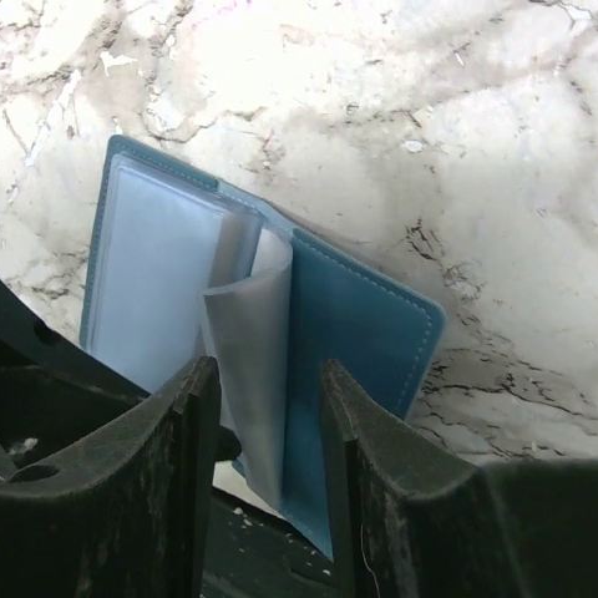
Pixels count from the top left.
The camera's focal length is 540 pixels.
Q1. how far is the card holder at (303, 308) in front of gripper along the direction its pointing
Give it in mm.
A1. Moving straight along its axis, the tool tip reaches the level of the card holder at (303, 308) after 28 millimetres.

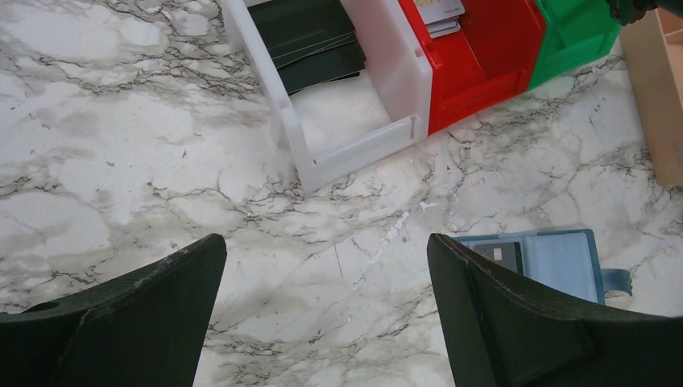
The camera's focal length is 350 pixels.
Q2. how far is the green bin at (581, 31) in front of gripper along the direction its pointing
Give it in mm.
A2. Moving straight along its axis, the tool tip reaches the level of the green bin at (581, 31) after 272 millimetres.

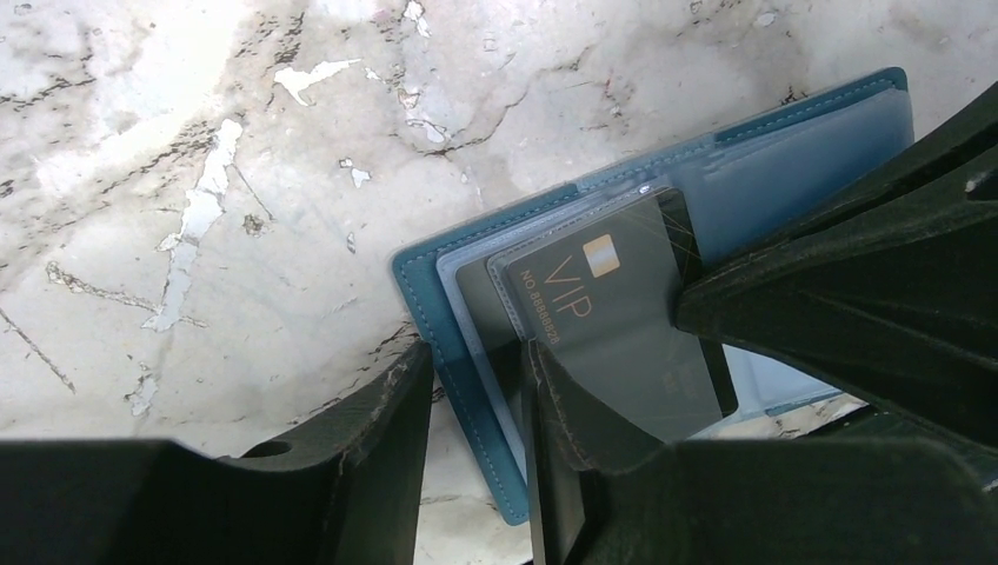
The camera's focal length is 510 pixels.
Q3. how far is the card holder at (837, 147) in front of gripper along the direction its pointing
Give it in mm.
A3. Moving straight along its axis, the tool tip reaches the level of the card holder at (837, 147) after 40 millimetres.

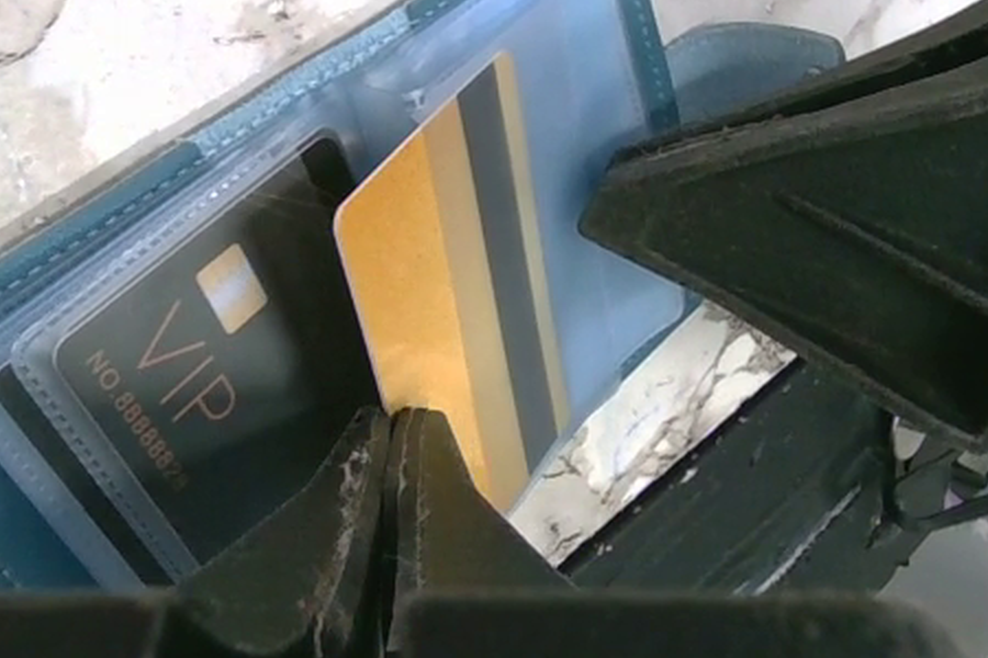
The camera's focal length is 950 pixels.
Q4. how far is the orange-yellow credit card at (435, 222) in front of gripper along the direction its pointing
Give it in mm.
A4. Moving straight along its axis, the tool tip reaches the level of the orange-yellow credit card at (435, 222) after 29 millimetres.

